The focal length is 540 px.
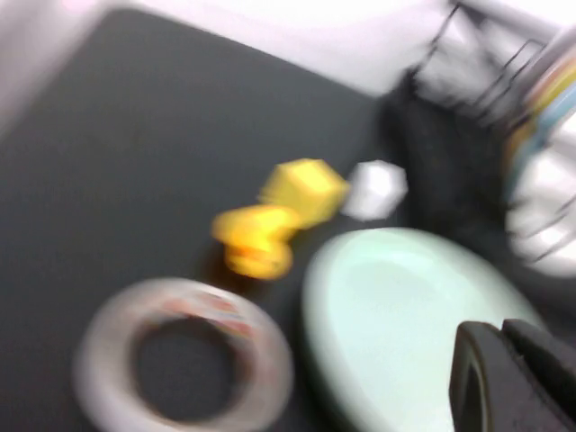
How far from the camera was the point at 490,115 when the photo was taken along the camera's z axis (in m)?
0.726

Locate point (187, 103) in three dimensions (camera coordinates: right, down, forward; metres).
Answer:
(-0.094, -0.116, 0.528)

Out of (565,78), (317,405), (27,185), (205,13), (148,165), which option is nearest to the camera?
(317,405)

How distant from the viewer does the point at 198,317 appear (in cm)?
32.8

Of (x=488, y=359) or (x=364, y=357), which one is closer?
(x=488, y=359)

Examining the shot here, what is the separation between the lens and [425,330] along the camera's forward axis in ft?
1.306

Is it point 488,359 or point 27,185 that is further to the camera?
point 27,185

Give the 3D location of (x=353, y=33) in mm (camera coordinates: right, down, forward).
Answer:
(82, -226, 653)

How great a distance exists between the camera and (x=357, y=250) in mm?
432

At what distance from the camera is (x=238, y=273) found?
37.3 cm

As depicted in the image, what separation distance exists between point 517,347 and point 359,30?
609 millimetres

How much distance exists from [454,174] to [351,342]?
0.970 feet

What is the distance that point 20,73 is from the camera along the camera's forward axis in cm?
49.5

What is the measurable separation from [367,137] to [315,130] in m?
0.067

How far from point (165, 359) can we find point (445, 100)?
0.554 m

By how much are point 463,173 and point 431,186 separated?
6.7 centimetres

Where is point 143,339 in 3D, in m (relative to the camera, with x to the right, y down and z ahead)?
(-0.079, 0.066, 0.306)

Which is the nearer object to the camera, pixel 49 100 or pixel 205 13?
pixel 49 100

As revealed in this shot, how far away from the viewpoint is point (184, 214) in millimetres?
400

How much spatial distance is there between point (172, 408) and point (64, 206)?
16.3 cm

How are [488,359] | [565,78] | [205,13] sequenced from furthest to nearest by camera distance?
[205,13]
[565,78]
[488,359]

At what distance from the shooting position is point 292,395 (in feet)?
1.034

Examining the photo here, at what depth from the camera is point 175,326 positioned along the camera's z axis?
0.320 metres
